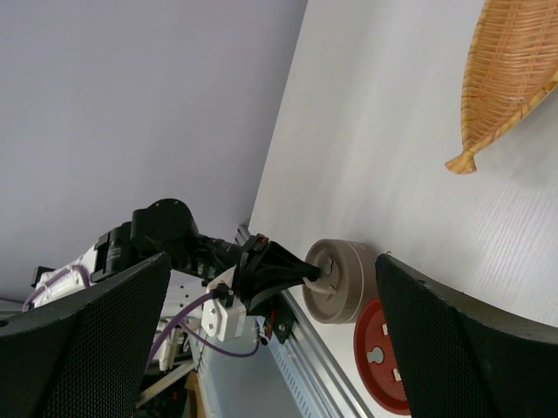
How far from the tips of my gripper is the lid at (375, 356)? about 27.7 cm
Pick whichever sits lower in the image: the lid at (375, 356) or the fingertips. the lid at (375, 356)
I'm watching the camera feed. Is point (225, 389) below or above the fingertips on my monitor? below
